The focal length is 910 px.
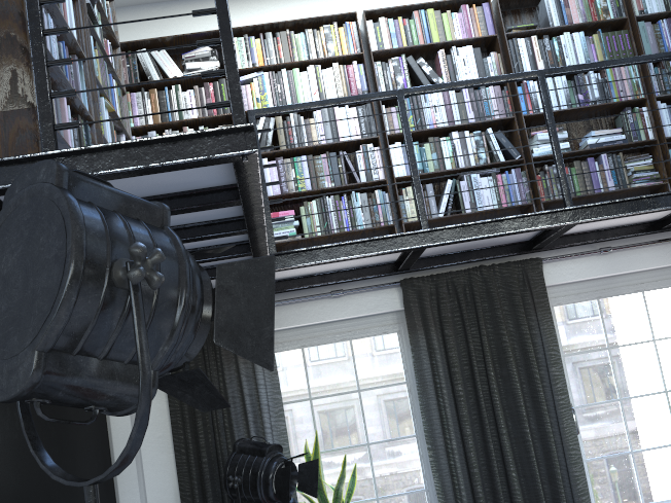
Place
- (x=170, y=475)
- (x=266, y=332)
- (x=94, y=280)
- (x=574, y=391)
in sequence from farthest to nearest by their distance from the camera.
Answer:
(x=574, y=391), (x=170, y=475), (x=266, y=332), (x=94, y=280)

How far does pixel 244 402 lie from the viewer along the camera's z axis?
5.63m

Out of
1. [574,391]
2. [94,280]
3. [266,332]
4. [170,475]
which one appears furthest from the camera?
[574,391]

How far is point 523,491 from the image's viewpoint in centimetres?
564

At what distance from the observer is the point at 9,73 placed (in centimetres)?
284

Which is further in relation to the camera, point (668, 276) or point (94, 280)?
point (668, 276)

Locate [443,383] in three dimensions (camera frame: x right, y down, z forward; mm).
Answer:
(671, 820, 5691)

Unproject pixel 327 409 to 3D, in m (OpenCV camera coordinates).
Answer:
(-0.05, 1.02, 5.90)

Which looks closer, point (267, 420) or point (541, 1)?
point (267, 420)

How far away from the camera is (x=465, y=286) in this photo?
584 centimetres

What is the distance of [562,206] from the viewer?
602cm

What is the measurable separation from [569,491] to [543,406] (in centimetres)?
54

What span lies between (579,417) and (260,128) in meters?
2.80

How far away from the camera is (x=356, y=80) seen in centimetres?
588

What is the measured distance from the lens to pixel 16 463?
137 inches

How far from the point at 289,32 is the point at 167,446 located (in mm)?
2748

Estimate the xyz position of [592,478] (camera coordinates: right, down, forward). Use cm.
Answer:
(166, 147, 590)

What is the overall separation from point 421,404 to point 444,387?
7.4 inches

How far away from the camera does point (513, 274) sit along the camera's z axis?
19.2 ft

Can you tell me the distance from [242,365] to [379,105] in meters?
1.88

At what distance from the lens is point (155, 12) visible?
20.2 ft

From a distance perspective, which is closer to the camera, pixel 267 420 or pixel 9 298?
pixel 9 298

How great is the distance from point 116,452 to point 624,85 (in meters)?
3.95
